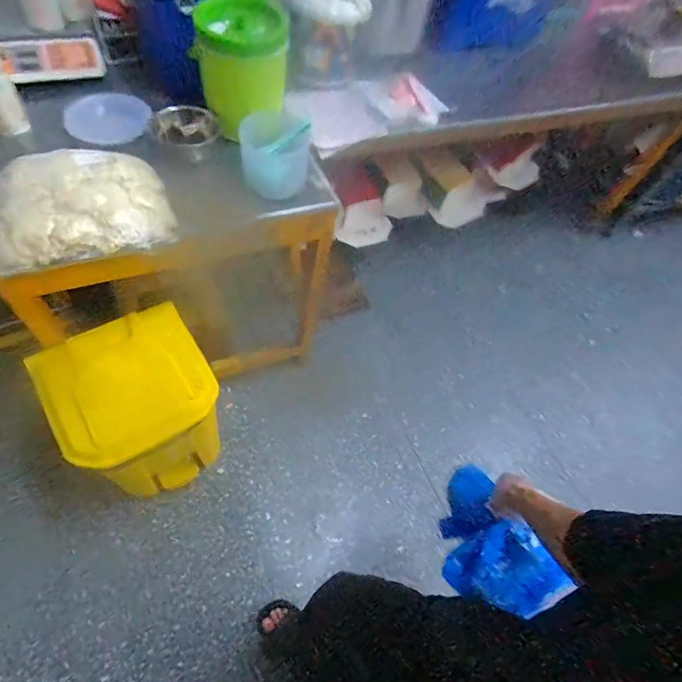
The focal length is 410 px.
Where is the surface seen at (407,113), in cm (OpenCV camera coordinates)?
(22.9, -80.7, 155.0)

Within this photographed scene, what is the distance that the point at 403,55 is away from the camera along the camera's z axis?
5.557ft

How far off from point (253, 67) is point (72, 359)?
34.82 inches

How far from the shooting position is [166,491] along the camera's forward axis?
1340 millimetres

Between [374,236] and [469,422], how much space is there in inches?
49.56

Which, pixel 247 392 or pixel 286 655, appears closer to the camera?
pixel 286 655

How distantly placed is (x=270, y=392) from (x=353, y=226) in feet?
3.283

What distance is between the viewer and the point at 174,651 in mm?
1142

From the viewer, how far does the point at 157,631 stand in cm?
116.1

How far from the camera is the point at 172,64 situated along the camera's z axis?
47.74 inches

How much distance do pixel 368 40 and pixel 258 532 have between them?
6.253ft

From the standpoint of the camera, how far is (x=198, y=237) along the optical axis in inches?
53.10

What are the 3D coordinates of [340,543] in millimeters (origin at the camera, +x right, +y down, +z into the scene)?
(-6, 694, 1390)

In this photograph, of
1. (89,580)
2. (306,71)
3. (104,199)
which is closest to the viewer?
(104,199)

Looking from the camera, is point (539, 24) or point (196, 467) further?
point (539, 24)

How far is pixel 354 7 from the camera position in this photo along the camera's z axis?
146.4 cm

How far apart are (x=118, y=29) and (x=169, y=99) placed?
0.331 meters

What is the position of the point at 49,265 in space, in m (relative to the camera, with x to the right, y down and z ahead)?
(-0.576, -0.149, 0.771)

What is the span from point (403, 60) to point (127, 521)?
6.483ft

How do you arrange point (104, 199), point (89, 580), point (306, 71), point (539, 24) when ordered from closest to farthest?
point (104, 199) → point (89, 580) → point (306, 71) → point (539, 24)

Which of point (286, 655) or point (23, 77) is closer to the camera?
point (286, 655)

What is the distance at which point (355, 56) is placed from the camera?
1522mm

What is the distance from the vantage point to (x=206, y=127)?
3.539 ft
